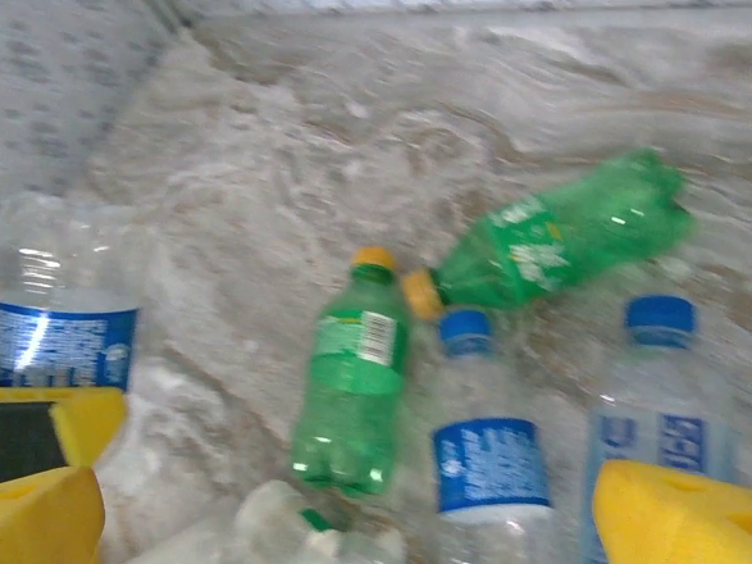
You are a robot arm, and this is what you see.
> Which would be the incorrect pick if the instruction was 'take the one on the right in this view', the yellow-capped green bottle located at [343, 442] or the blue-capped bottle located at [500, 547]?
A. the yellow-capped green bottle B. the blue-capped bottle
A
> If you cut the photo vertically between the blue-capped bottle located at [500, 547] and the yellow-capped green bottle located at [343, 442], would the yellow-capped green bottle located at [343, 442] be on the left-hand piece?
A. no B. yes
B
